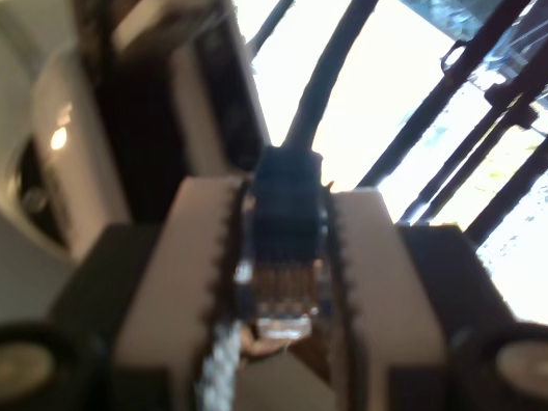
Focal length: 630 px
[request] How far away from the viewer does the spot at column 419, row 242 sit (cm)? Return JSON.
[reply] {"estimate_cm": 9.6}
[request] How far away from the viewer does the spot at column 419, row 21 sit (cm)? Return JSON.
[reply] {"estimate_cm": 320.8}
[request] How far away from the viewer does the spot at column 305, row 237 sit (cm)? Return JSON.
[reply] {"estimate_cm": 10.7}
